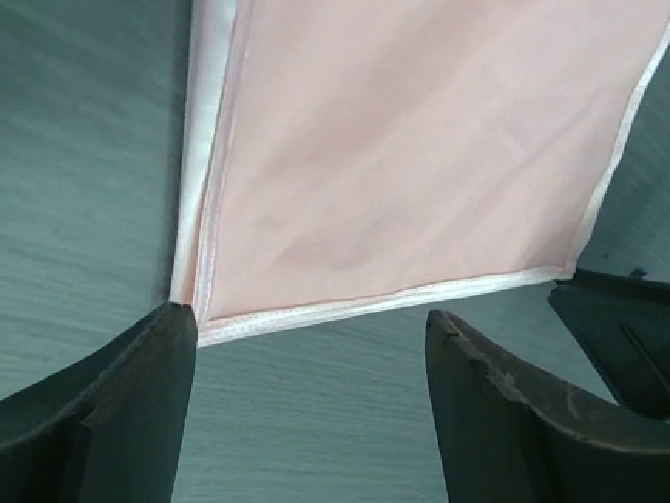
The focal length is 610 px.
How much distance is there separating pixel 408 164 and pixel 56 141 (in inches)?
5.50

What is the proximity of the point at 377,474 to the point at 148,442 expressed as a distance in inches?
11.67

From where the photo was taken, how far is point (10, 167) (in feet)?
0.59

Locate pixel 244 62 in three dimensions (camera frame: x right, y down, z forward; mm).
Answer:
(-30, -63, 199)

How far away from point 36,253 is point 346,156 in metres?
0.12

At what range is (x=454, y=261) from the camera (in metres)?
0.31

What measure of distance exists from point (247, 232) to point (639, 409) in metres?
0.22

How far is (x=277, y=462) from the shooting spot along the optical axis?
1.064ft

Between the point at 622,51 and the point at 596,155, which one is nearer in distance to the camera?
the point at 622,51

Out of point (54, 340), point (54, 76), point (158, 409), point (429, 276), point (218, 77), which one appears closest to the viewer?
point (158, 409)

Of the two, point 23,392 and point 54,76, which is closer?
point 23,392

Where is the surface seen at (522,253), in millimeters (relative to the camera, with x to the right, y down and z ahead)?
(103, 1, 335)

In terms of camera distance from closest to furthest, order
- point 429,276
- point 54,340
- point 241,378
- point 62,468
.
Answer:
1. point 62,468
2. point 54,340
3. point 241,378
4. point 429,276

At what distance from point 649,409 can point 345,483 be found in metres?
0.17

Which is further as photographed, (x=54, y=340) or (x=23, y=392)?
(x=54, y=340)

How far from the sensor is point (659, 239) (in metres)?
0.41

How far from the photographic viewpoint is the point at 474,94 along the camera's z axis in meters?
0.26

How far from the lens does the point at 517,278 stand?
341 mm

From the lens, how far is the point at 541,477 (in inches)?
3.03

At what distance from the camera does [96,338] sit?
0.23 m

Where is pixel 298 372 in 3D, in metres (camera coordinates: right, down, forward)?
(-0.018, 0.059, 0.296)

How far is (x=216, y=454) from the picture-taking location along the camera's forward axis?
296 mm
